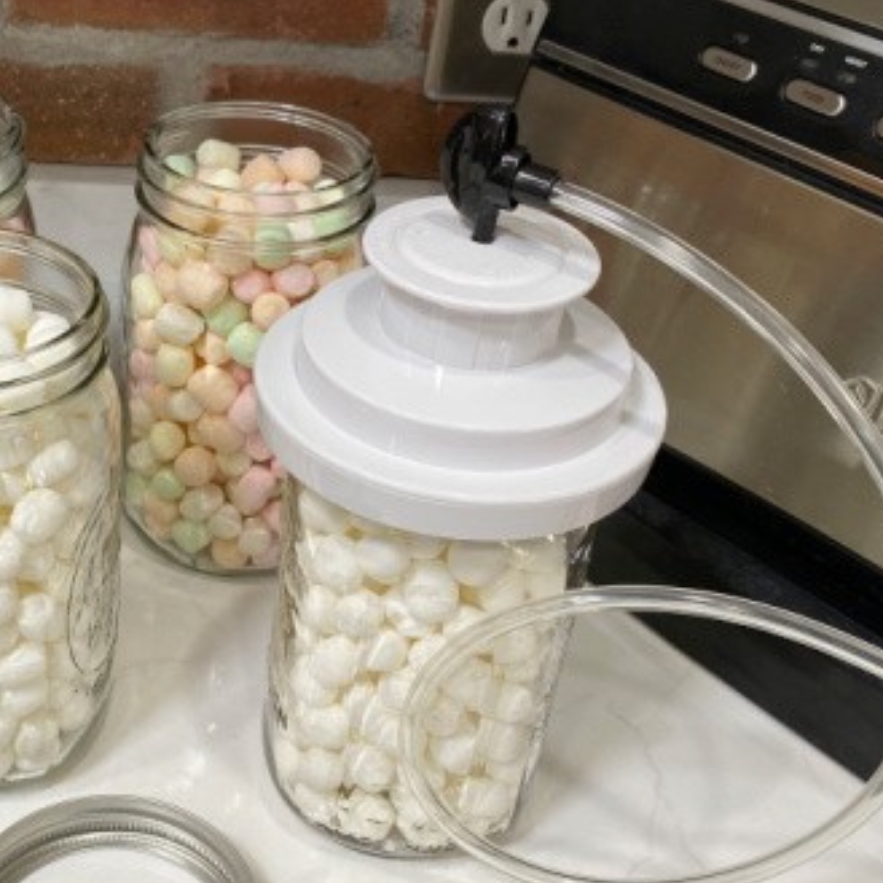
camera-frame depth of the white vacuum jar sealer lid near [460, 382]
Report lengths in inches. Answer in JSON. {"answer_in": 25.1}
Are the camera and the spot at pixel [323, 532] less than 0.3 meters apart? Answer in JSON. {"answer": false}
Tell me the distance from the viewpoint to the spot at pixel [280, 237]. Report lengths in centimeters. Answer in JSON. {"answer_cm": 77.1}
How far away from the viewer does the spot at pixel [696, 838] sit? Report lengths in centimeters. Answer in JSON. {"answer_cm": 72.9}
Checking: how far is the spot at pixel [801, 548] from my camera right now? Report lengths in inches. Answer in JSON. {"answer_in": 29.7}
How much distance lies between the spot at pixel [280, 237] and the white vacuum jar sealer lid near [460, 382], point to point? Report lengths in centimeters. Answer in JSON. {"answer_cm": 15.2}
